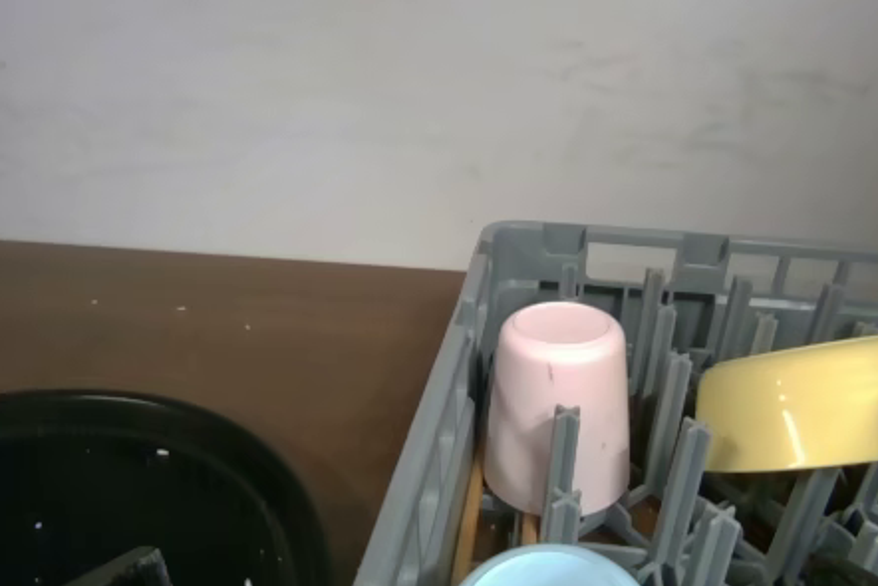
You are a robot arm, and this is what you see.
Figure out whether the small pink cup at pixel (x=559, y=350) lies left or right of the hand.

Right

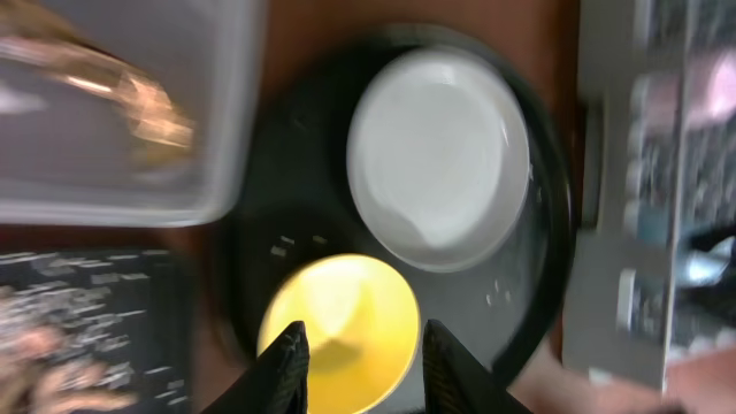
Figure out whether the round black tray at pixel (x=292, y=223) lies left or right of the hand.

Left

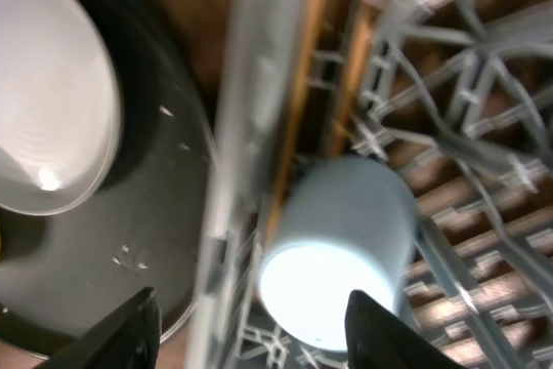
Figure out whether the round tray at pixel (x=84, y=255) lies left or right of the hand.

Left

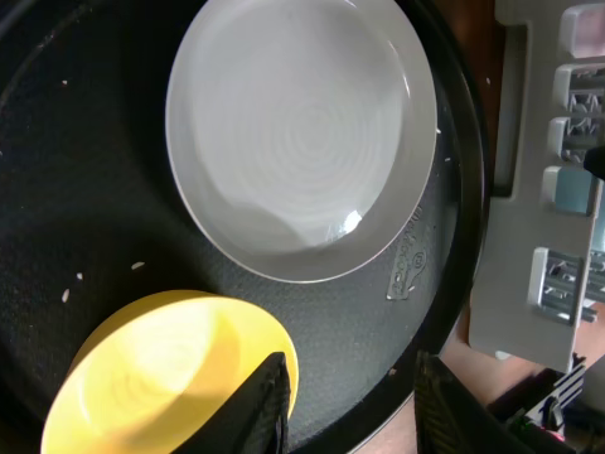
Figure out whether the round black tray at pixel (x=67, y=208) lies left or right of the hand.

Left

